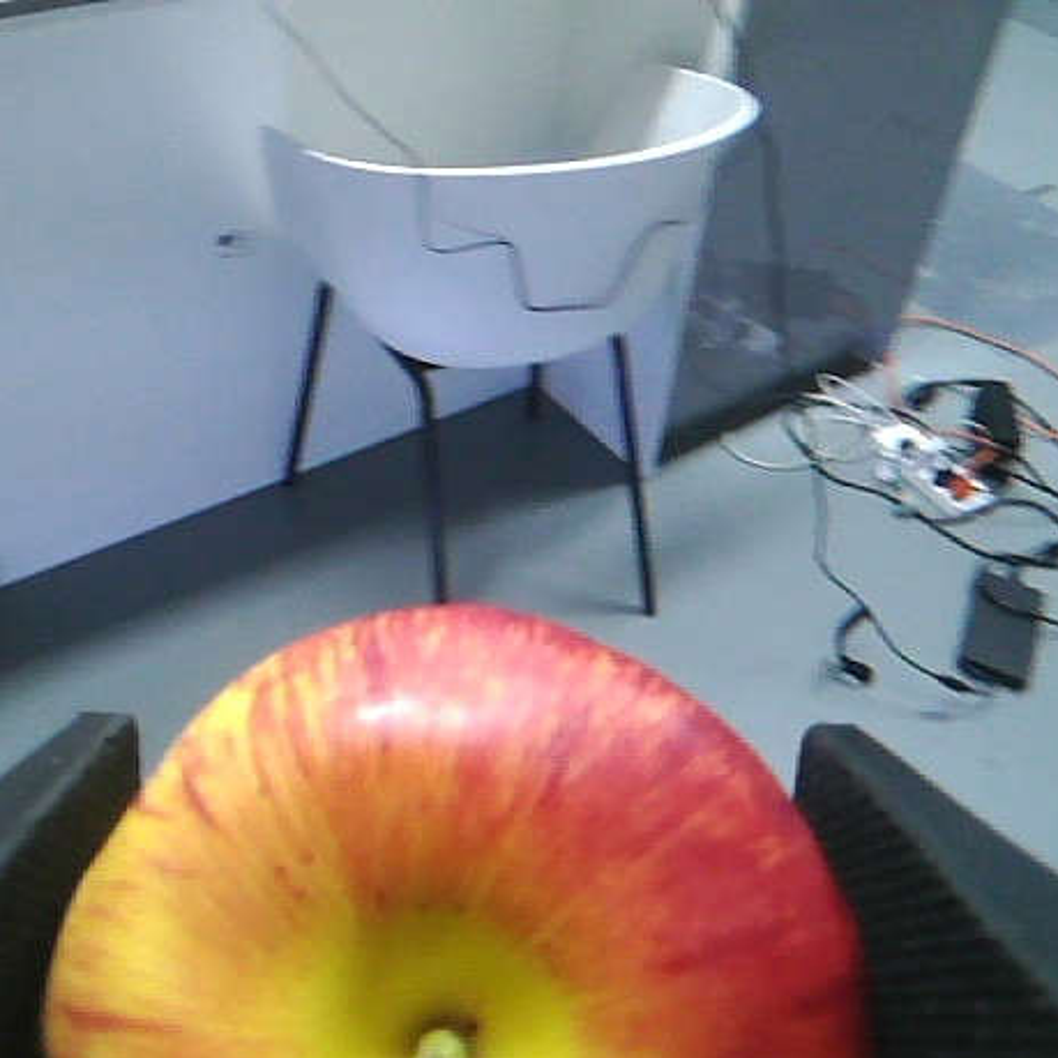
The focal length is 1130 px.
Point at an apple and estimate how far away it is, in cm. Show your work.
Location: (455, 858)
Edge pixels: (100, 855), (821, 855)
Size in the image = 821 - 100 = 721 px
Real size ≈ 6.2 cm
Depth = focal length * real size / size in the image = 1130 * 6.2 / 721 = 9.7 cm
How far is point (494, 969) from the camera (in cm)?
9.4
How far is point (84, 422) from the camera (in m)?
1.60
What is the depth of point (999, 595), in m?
1.76
